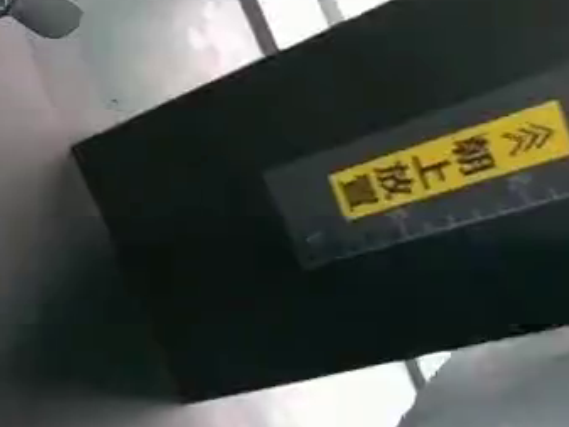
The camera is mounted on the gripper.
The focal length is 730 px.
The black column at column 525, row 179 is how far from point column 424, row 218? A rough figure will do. approx 4 centimeters
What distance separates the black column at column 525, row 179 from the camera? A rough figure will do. Depth: 29 centimeters.
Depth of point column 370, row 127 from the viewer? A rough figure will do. Around 30 centimeters.
